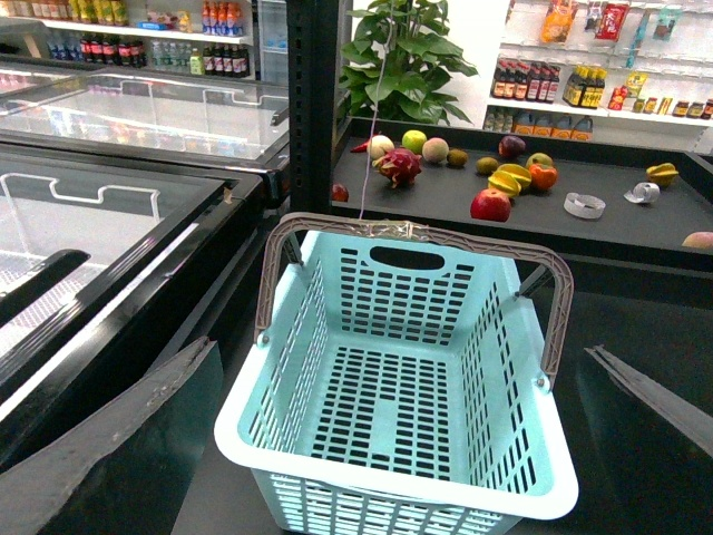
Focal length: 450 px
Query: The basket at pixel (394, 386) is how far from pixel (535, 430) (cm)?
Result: About 29.6 centimetres
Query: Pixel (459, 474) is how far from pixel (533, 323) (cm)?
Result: About 21.6 centimetres
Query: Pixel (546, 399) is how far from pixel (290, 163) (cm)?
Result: About 67.7 centimetres
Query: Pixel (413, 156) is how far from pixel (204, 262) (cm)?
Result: About 80.1 centimetres
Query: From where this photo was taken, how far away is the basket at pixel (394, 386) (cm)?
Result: About 66.8 centimetres
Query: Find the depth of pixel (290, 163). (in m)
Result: About 0.902 metres
